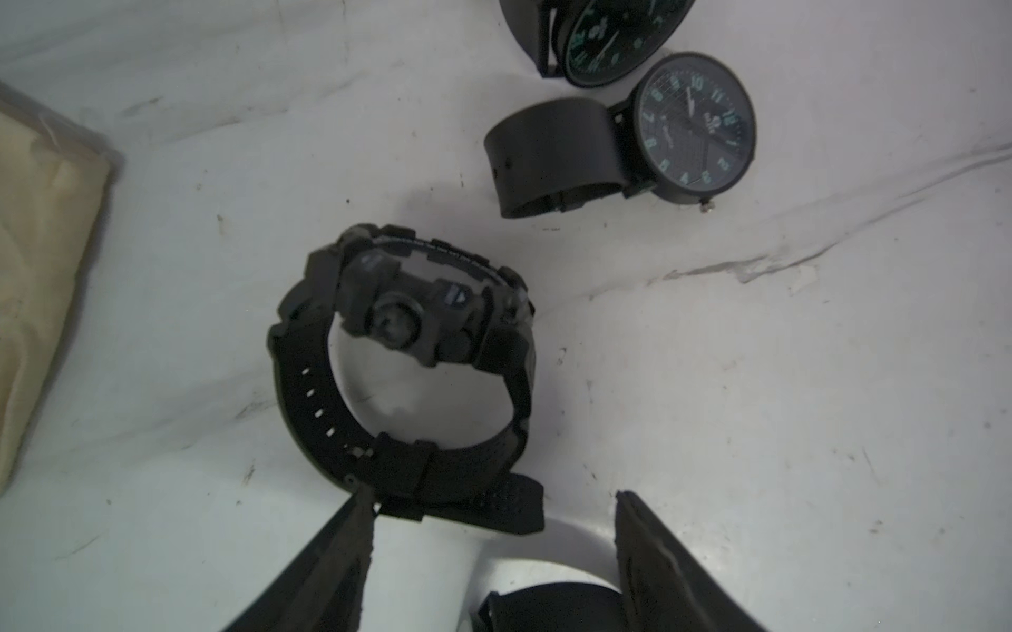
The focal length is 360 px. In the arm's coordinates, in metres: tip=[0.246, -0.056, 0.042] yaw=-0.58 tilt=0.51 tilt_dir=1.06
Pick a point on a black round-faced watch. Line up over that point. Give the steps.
Black round-faced watch: at (602, 36)
Where the gripper would land: (499, 498)
Offset right in the image: about 0.030 m
Offset up in the image: about 0.122 m
Image right, in the arm's axes = (cos(yaw), sin(yaw)) = (cos(-0.58), sin(-0.58)) = (0.836, -0.548)
Image up, in the arm's axes = (-sin(yaw), cos(yaw)) = (0.548, 0.836)
Move = offset right * image right + offset up * image up = 0.030 * (0.836, -0.548) + 0.122 * (0.548, 0.836) = (0.092, 0.086) m
Goal = tip + move = (0.246, -0.056) + (0.092, 0.086) = (0.338, 0.030) m
Length of the move = sqrt(0.092^2 + 0.086^2) = 0.126 m
Lined up before moving (within 0.02 m)? 0.126 >= 0.02, so no
